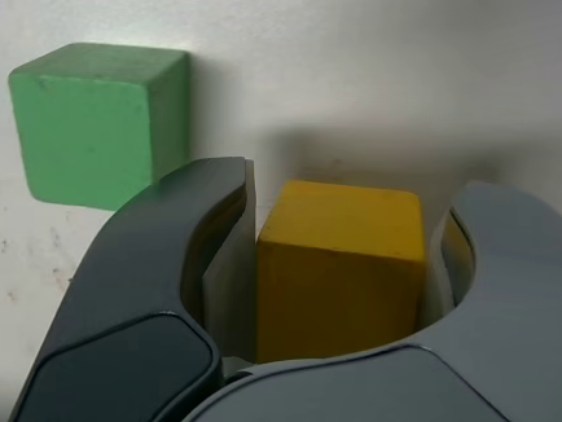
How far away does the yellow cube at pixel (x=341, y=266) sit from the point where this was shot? 11.5 cm
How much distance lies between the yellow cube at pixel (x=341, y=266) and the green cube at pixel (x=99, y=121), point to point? 7.5 cm
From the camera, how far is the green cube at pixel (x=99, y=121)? 13.3 cm
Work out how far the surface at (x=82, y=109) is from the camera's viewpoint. 13.2 cm
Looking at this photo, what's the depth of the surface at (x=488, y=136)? 16.8 cm
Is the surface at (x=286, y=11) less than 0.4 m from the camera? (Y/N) Y
